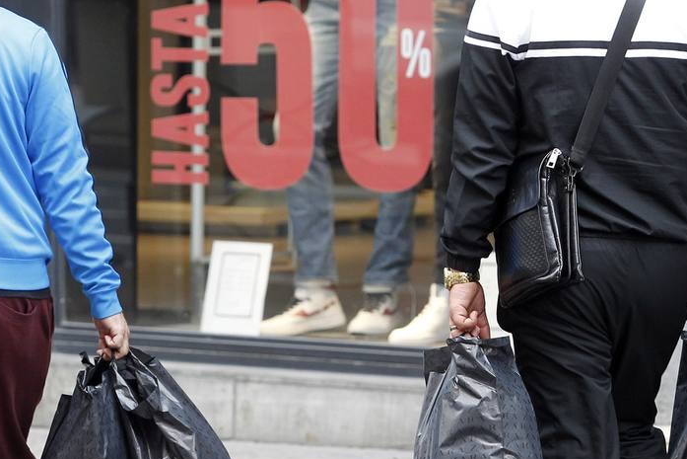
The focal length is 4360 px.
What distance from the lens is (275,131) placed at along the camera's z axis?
1714cm

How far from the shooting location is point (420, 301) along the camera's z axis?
1673cm

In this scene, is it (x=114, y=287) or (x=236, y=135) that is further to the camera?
(x=236, y=135)

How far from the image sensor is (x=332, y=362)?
16.8 meters

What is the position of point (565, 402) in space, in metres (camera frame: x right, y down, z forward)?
(0.47, 0.37, 9.26)

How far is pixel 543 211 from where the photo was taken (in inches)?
355

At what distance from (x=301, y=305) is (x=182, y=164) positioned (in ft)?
2.72

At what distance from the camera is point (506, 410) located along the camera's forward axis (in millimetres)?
9034

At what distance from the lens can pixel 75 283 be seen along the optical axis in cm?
1765

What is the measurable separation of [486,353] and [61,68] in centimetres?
158

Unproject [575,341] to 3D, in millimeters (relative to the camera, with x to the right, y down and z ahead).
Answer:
(489, 235, 9224)

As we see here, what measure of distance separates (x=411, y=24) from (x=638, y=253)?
7.40 metres

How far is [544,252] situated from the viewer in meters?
9.00

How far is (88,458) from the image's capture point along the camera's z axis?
32.3 ft

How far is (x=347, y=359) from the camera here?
660 inches

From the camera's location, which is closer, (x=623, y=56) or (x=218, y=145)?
(x=623, y=56)

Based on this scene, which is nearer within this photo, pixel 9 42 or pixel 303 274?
pixel 9 42

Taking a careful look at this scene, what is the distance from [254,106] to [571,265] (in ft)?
27.0

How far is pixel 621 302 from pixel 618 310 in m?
0.02

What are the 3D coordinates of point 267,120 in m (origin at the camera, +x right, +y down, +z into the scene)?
(-0.30, -0.43, 17.17)

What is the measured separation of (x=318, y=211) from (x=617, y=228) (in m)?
7.96
